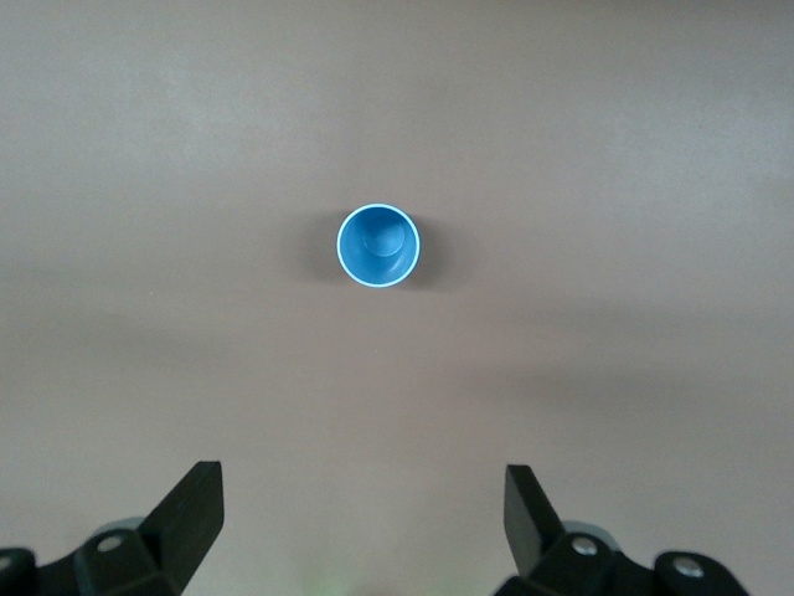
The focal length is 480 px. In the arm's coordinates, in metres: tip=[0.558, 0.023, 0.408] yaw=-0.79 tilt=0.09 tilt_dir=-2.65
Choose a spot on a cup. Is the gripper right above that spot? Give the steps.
Cup: pixel (379, 246)
Spot straight below the gripper: (396, 280)
Offset right in the image: about -0.019 m
Offset up in the image: about 0.042 m
Image right, in the arm's axes = (cos(yaw), sin(yaw)) = (cos(-0.79), sin(-0.79)) = (0.704, -0.710)
Image up, in the arm's axes = (-sin(yaw), cos(yaw)) = (0.710, 0.704)
Move = offset right * image right + offset up * image up = -0.019 * (0.704, -0.710) + 0.042 * (0.710, 0.704) = (0.016, 0.043) m
New position = tip + move = (0.558, 0.023) + (0.016, 0.043) = (0.574, 0.066) m
Length of the move = sqrt(0.016^2 + 0.043^2) = 0.046 m
Lined up (within 0.02 m)? 0.046 >= 0.02, so no
